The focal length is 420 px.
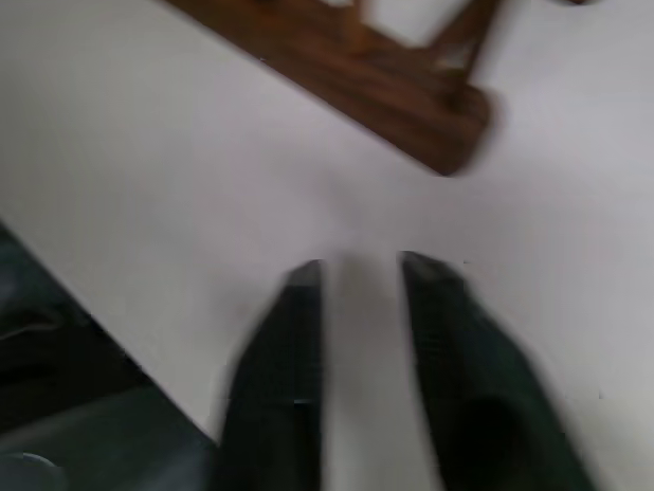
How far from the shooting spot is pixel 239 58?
6.41 inches

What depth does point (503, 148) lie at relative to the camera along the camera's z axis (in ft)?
0.458

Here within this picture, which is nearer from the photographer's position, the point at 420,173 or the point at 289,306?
the point at 289,306

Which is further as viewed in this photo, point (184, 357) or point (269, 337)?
point (184, 357)

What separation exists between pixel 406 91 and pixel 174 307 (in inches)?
4.27

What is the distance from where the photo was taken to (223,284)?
5.15 inches

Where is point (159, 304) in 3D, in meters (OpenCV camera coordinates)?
(-0.054, 0.019, 0.133)

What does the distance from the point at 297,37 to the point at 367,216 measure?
0.266 feet

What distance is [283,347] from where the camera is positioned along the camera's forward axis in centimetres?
7.1

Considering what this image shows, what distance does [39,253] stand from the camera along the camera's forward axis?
0.472 feet

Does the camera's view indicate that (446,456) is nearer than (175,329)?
Yes

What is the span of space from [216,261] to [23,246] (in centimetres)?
7.4

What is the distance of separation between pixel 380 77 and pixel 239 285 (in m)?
0.090

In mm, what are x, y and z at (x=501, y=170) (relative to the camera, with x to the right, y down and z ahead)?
(57, -24, 137)

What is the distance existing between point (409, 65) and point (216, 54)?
0.076m

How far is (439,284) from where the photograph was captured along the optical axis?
0.079m

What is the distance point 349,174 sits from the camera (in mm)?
141

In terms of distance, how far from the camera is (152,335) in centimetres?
12.8

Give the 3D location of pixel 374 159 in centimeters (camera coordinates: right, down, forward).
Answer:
(1.6, -2.9, 14.2)

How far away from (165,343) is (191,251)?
3.0 cm

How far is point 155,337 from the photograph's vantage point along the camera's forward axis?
0.420ft
